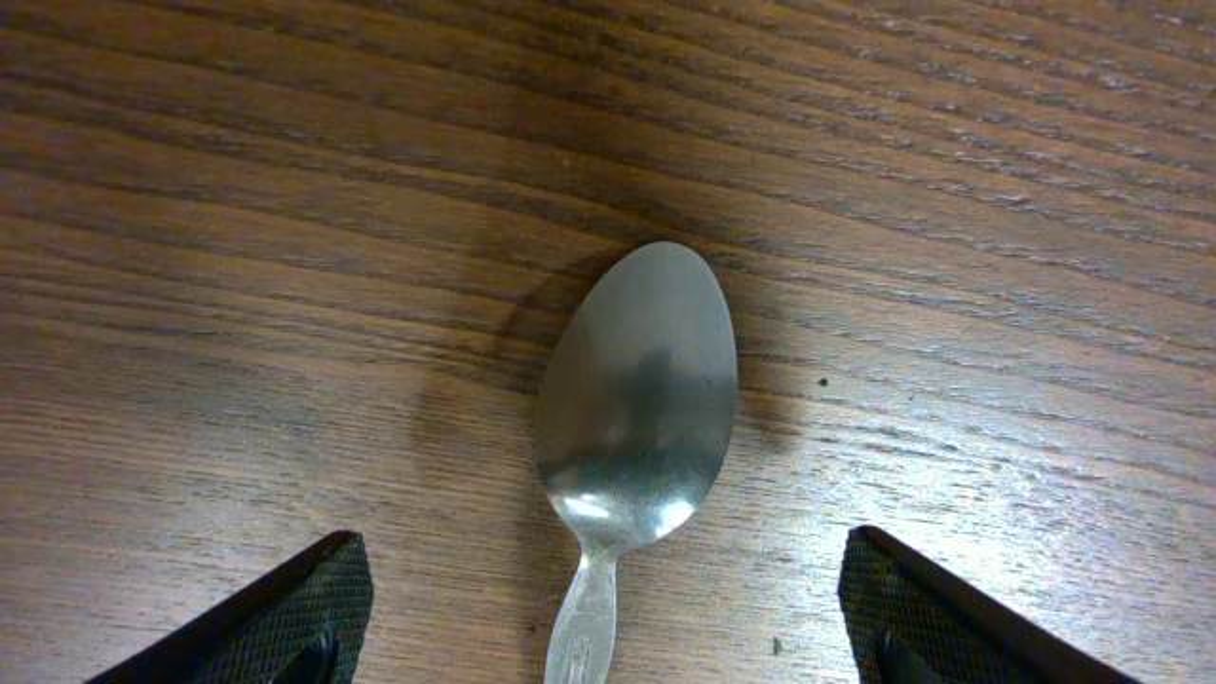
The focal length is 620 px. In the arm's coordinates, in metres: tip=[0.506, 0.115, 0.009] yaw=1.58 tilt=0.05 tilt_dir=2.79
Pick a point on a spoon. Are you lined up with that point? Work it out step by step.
Spoon: at (635, 405)
Going straight down, the gripper lands at: (603, 561)
Error right in the image: about 0.004 m
Error up in the image: about 0.026 m
Image right, in the arm's axes = (cos(yaw), sin(yaw)) = (cos(1.58), sin(1.58)) = (-0.009, 1.000)
Image up, in the arm's axes = (-sin(yaw), cos(yaw)) = (-1.000, -0.009)
Move = error right * image right + error up * image up = 0.004 * (-0.009, 1.000) + 0.026 * (-1.000, -0.009) = (-0.026, 0.004) m
Target = tip + move = (0.506, 0.115) + (-0.026, 0.004) = (0.480, 0.119) m
Length of the move = sqrt((-0.026)^2 + 0.004^2) = 0.026 m
Lined up (within 0.02 m)? 0.026 >= 0.02, so no
